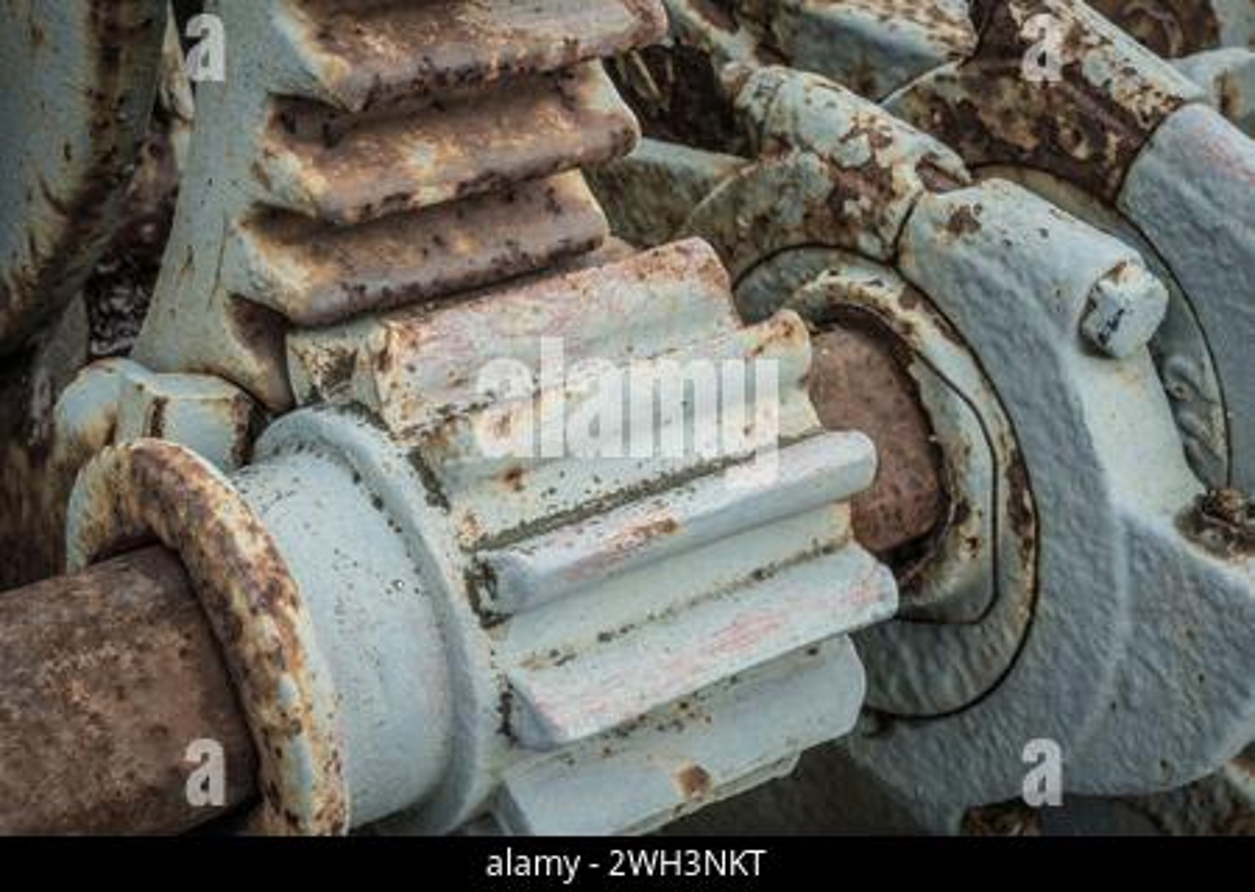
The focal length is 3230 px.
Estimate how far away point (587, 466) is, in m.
0.866
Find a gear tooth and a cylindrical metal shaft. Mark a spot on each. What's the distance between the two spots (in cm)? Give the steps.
Gear tooth: at (442, 146), depth ≈ 92.1 cm
Cylindrical metal shaft: at (893, 433), depth ≈ 98.2 cm
Difference in the image plane ≈ 15.7 cm
Depth difference = 98.2 - 92.1 = 6.1 cm
Distance = √(difference in the image plane² + depth difference²) = √(15.7² + 6.1²) = 16.8 cm
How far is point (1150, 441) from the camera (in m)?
0.964
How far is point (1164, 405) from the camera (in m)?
0.971
